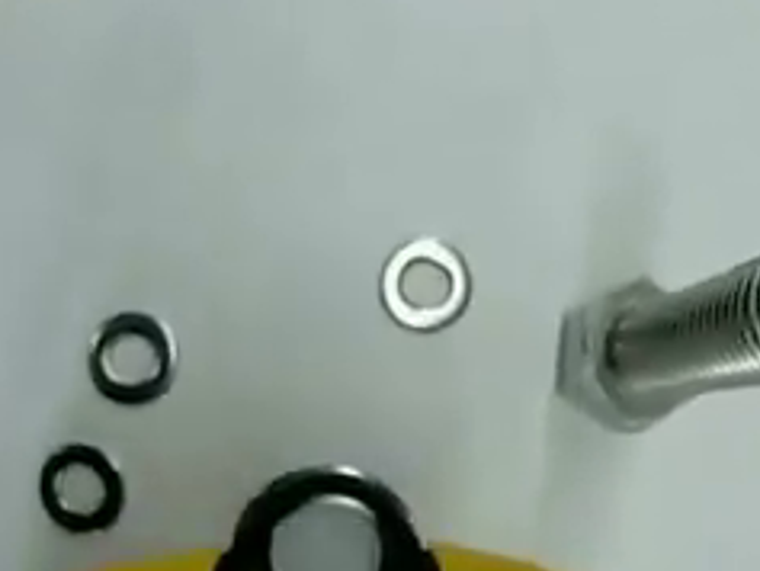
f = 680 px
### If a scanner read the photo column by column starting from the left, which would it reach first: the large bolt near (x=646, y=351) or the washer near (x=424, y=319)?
The washer.

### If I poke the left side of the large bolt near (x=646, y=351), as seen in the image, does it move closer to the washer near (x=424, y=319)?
No.

